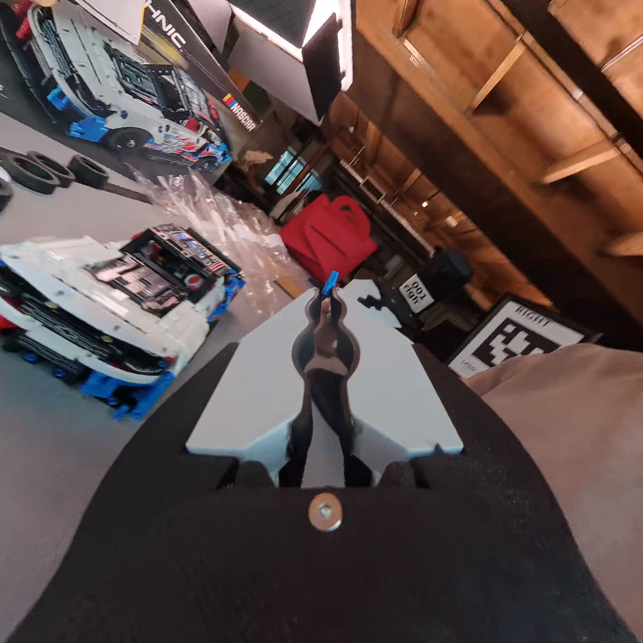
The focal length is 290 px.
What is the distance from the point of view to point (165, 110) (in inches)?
19.36

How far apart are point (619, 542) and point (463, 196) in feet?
13.850

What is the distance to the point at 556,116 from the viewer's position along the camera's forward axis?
9.495ft

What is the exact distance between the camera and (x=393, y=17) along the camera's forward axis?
3.243 metres

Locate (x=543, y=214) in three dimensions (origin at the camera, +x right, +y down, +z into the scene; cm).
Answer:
(281.6, -136.5, 353.3)

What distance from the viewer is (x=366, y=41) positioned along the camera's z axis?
340.5 centimetres

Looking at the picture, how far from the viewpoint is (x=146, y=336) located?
0.592 ft

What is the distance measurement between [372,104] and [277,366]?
4522mm

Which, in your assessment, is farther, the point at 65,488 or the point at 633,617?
the point at 633,617

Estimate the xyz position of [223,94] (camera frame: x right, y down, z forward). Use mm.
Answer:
(-186, -431, 536)

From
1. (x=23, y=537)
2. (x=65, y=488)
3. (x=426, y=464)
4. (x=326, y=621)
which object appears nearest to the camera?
(x=326, y=621)

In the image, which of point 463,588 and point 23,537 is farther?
point 23,537

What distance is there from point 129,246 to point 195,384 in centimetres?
21.5

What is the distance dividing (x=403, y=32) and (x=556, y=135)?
216.5 centimetres

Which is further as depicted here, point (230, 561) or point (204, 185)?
point (204, 185)

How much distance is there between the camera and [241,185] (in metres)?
1.451

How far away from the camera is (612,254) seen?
3.359 meters

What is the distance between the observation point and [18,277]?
0.520 ft

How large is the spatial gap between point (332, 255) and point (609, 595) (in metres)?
1.001

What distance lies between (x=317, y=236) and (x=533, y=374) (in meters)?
0.839

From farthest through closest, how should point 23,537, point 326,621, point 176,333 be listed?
point 176,333, point 23,537, point 326,621

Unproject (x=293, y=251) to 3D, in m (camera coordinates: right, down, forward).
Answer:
(-0.109, -0.277, 1.112)

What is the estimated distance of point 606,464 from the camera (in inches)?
9.29
